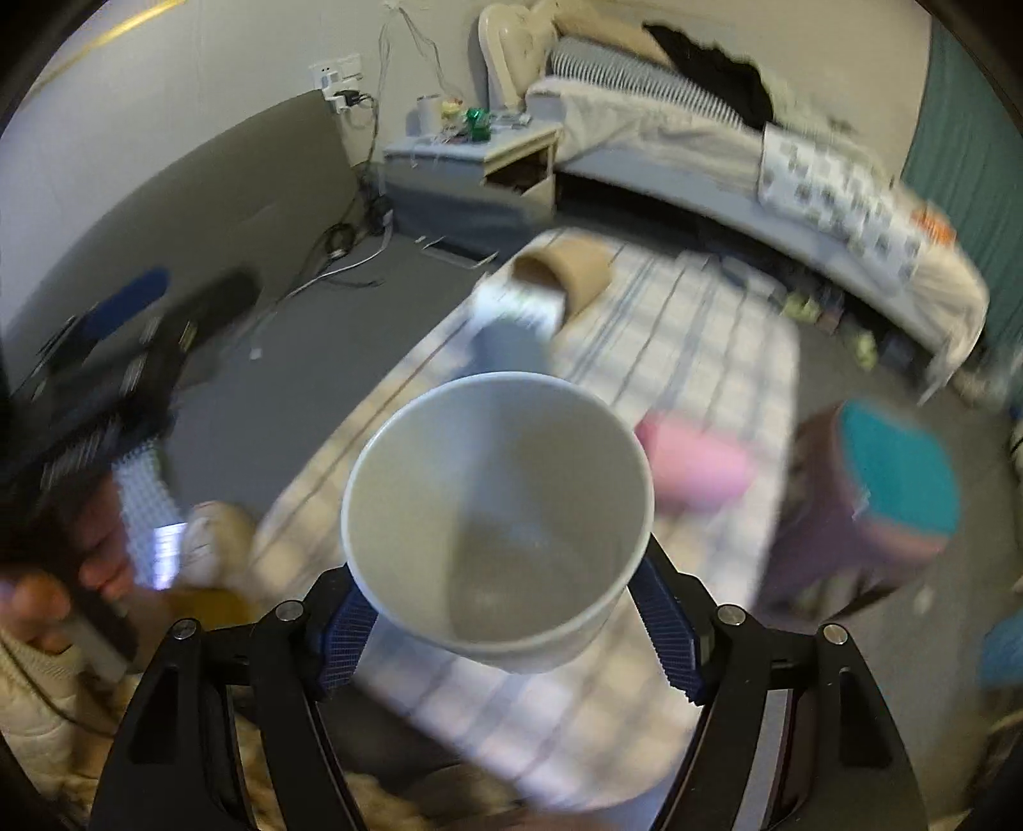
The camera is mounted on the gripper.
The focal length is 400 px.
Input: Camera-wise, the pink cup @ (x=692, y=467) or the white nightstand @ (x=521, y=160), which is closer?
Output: the pink cup
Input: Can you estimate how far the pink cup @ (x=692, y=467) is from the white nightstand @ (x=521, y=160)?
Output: ~130.5 cm
